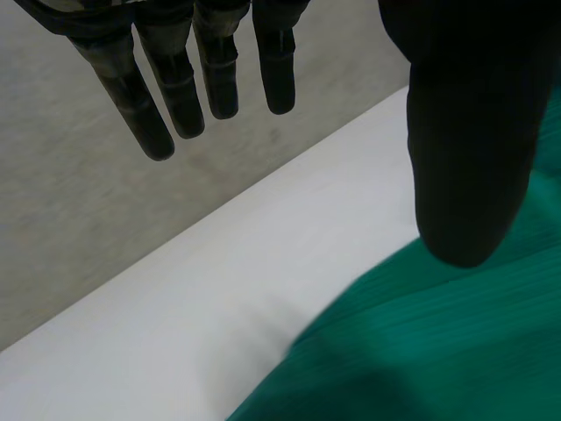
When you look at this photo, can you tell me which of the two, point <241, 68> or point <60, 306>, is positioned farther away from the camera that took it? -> I think point <241, 68>.
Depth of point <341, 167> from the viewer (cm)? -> Depth: 70.2 cm.
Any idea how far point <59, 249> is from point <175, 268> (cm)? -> Straight line: 22.4 cm.
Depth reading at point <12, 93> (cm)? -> 55.4 cm from the camera.
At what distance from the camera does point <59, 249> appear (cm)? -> Close to 61.6 cm.
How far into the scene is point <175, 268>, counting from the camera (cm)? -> 58.9 cm or so.
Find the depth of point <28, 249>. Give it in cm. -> About 59.5 cm.
